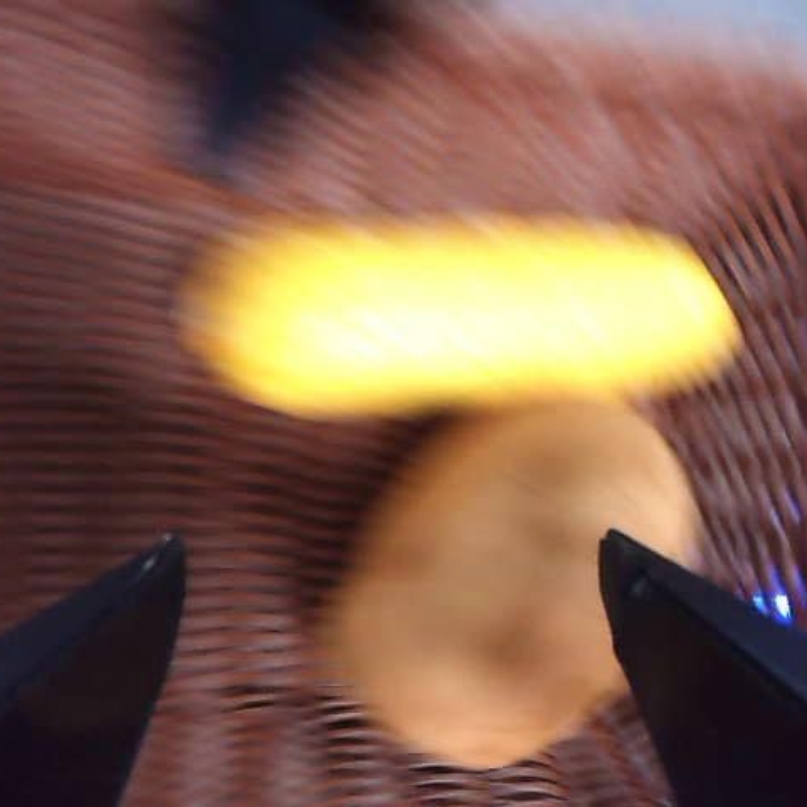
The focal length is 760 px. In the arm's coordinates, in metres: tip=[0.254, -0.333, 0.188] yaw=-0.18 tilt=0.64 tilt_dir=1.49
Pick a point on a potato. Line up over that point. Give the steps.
Potato: pixel (508, 580)
Spot straight below the gripper: (408, 572)
Error right in the picture ~ 0.022 m
Error up in the picture ~ -0.002 m
Picture right, in the arm's axes = (cos(yaw), sin(yaw)) = (cos(-0.18), sin(-0.18)) = (0.984, -0.179)
Picture up, in the arm's axes = (-sin(yaw), cos(yaw)) = (0.179, 0.984)
Move = error right * picture right + error up * picture up = 0.022 * (0.984, -0.179) + (-0.002) * (0.179, 0.984) = (0.021, -0.006) m
New position = tip + move = (0.254, -0.333) + (0.021, -0.006) = (0.275, -0.339) m
Length of the move = sqrt(0.021**2 + (-0.006)**2) = 0.022 m
Lined up before the move (within 0.02 m)? 0.022 >= 0.02, so no
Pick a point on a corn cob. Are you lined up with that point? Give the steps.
Corn cob: pixel (456, 318)
Spot straight below the gripper: (408, 572)
Error right in the picture ~ 0.013 m
Error up in the picture ~ 0.054 m
Picture right, in the arm's axes = (cos(yaw), sin(yaw)) = (cos(-0.18), sin(-0.18)) = (0.984, -0.179)
Picture up, in the arm's axes = (-sin(yaw), cos(yaw)) = (0.179, 0.984)
Move = error right * picture right + error up * picture up = 0.013 * (0.984, -0.179) + 0.054 * (0.179, 0.984) = (0.022, 0.051) m
New position = tip + move = (0.254, -0.333) + (0.022, 0.051) = (0.276, -0.282) m
Length of the move = sqrt(0.022**2 + 0.051**2) = 0.056 m
Lined up (within 0.02 m)? 0.056 >= 0.02, so no
